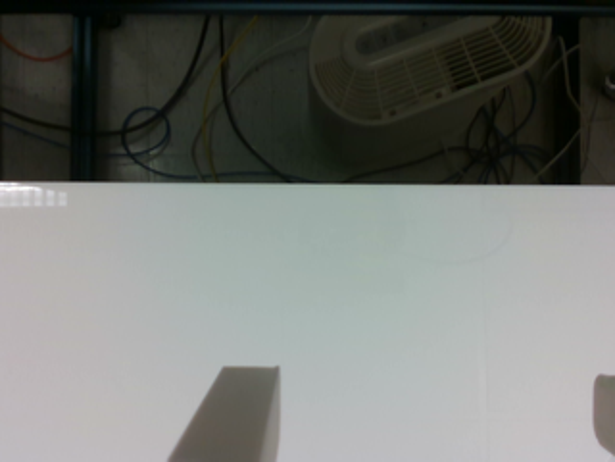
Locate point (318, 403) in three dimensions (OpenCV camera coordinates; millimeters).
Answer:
(7, 128, 439)

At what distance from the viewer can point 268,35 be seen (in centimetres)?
134.8

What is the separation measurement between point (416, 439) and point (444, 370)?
0.055m

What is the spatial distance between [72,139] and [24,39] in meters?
0.266

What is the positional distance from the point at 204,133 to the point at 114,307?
95.9 cm

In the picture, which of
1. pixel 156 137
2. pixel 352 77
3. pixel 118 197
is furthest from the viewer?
pixel 156 137

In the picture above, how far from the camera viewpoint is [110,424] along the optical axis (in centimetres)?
43.7

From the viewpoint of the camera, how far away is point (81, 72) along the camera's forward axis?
1.337 metres

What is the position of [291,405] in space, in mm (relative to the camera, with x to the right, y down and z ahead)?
(-13, 130, 439)

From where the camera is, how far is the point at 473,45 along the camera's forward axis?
0.907 metres

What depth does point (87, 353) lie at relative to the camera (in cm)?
43.4

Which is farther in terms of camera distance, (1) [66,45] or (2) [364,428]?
(1) [66,45]

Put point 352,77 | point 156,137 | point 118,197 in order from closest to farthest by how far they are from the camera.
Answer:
point 118,197
point 352,77
point 156,137

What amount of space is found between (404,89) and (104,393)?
0.646 m

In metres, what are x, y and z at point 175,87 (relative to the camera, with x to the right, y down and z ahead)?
(-0.305, -0.326, 1.355)

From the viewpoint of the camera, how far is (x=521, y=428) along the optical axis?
438 mm

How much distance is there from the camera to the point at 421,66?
2.970 feet

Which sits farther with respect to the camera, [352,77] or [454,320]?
[352,77]

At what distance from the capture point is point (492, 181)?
131.8 centimetres

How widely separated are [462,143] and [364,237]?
959 millimetres

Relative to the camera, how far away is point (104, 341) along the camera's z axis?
1.424ft

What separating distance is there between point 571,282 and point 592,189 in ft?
0.224

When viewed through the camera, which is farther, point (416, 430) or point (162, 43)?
point (162, 43)
